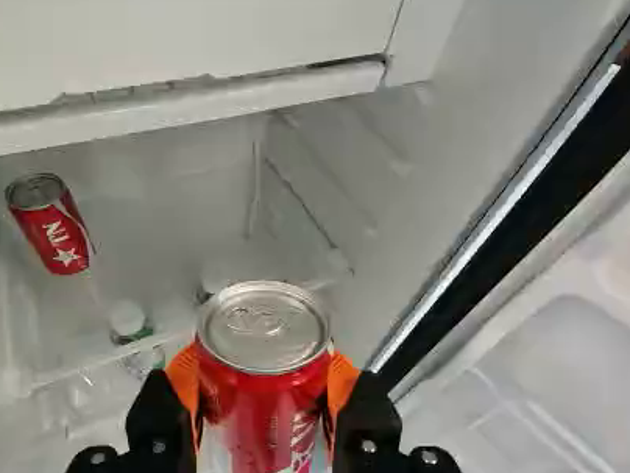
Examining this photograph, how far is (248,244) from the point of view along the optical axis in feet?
2.259

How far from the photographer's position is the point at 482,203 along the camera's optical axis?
1.013 feet

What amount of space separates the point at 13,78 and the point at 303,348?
0.587 ft

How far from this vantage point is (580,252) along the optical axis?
0.214 metres

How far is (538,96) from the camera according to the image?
0.841 feet

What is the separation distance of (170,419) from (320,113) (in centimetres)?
39.5

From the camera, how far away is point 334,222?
486 millimetres

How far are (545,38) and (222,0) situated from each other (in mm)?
183

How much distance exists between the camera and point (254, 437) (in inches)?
5.42

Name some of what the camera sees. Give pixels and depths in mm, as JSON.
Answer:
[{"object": "red can", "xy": [264, 419], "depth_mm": 132}, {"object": "little bottle", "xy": [131, 322], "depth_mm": 410}]

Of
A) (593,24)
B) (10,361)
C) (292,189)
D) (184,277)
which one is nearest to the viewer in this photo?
(593,24)

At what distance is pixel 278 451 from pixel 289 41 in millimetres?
221

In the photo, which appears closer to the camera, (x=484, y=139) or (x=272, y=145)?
(x=484, y=139)

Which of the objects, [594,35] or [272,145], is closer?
[594,35]

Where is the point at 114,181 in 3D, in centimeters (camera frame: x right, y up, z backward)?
(-28.3, 7.7, -51.3)

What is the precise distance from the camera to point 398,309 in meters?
0.422

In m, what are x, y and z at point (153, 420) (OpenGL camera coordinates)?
(-0.055, -0.062, -0.113)

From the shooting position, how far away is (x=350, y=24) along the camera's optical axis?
249 millimetres
